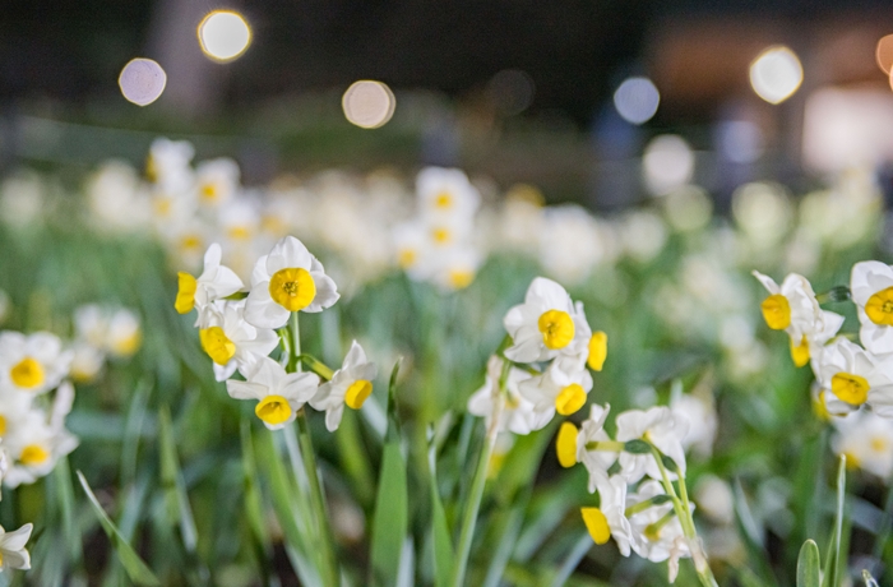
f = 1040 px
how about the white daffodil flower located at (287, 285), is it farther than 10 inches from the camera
yep
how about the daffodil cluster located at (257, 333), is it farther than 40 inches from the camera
nope
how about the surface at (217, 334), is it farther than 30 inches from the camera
nope
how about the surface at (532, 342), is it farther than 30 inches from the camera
nope
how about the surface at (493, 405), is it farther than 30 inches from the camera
nope
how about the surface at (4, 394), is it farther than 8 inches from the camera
yep
